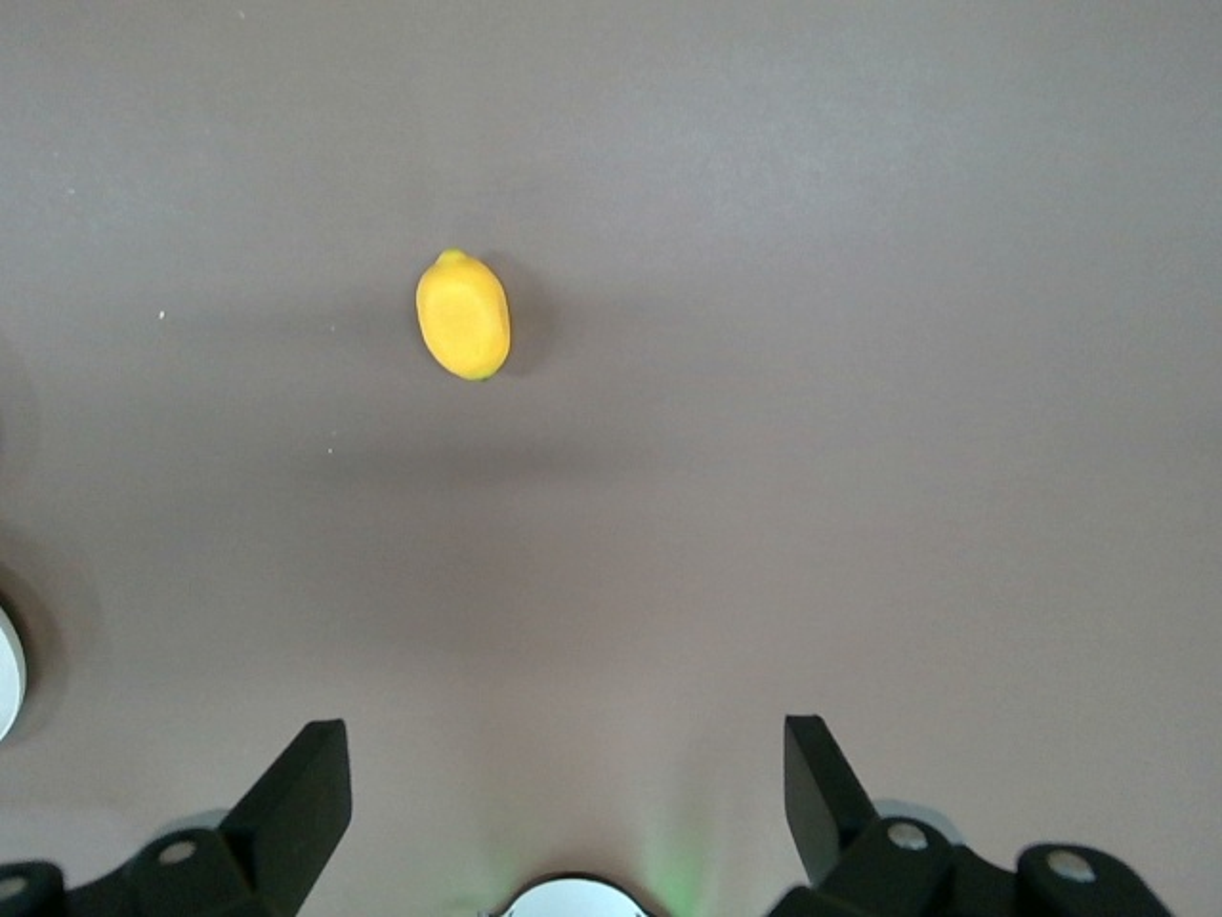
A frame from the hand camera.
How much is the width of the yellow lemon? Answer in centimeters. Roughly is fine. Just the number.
6

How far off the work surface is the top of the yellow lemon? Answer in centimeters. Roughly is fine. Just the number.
5

